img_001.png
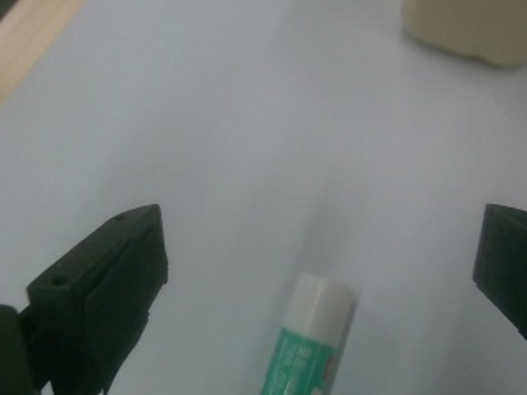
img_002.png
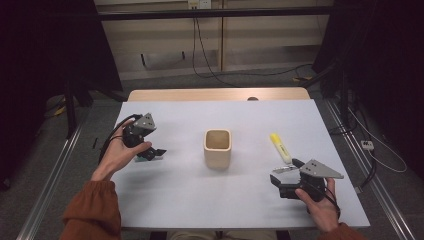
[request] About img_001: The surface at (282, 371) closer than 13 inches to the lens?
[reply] yep
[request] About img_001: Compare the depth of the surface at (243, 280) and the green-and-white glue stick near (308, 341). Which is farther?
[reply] surface at (243, 280)
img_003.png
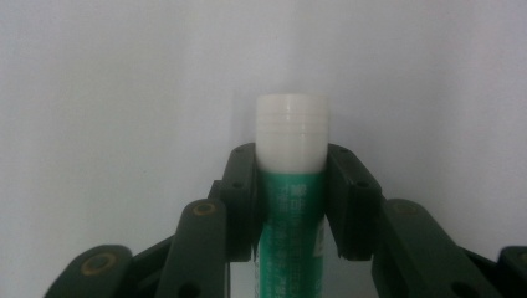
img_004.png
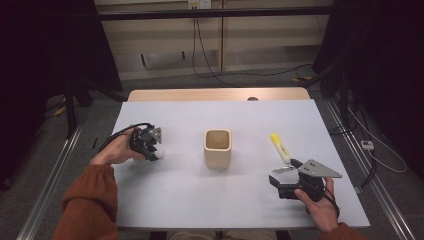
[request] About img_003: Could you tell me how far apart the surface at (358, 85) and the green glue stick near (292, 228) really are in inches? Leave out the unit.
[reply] 2.6
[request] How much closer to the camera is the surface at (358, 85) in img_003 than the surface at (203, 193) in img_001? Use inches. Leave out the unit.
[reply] 3.9
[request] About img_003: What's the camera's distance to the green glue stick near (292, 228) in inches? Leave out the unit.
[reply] 3.0
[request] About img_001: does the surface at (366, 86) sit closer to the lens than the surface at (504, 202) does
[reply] nope
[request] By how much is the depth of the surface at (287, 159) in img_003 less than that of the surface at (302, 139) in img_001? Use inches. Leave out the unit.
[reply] 5.1
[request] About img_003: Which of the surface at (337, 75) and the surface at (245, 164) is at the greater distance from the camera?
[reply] surface at (337, 75)
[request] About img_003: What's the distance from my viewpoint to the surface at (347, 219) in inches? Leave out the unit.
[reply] 2.8
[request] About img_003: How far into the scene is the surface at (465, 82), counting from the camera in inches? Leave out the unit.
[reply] 4.2
